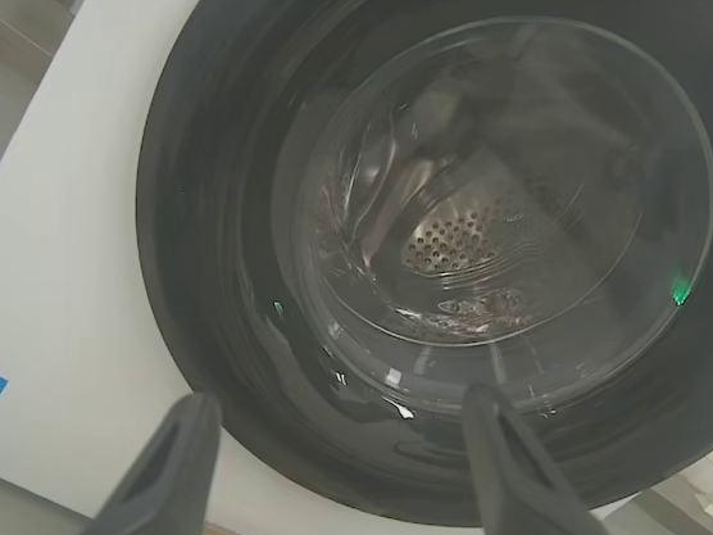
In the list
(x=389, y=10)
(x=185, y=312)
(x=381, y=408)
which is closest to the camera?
(x=389, y=10)

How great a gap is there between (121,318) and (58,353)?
0.063 meters

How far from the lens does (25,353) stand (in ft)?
1.582

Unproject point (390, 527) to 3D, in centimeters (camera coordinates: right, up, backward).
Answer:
(3.3, -25.2, -58.5)

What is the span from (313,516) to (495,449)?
1.748ft

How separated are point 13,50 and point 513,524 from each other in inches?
51.03

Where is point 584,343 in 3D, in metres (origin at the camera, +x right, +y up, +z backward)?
(0.185, -0.063, -0.508)

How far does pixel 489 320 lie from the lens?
0.530 meters

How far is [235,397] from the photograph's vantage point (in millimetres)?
466

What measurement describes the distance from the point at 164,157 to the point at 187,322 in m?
0.115

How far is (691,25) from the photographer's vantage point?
370 millimetres

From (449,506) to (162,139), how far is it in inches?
14.15

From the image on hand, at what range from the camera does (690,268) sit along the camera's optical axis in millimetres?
453

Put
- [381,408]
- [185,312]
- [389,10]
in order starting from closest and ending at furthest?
[389,10] < [185,312] < [381,408]

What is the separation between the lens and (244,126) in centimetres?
38.8

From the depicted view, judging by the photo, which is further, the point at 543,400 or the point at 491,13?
the point at 543,400

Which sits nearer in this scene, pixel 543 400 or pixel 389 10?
pixel 389 10

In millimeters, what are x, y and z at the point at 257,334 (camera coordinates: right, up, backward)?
(-71, -49, -451)

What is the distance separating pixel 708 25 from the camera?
368mm

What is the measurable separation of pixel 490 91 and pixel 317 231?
0.151 metres

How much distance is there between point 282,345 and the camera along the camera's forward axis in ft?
1.512

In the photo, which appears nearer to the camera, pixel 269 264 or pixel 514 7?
pixel 514 7

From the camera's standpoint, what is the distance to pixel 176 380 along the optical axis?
0.497 metres
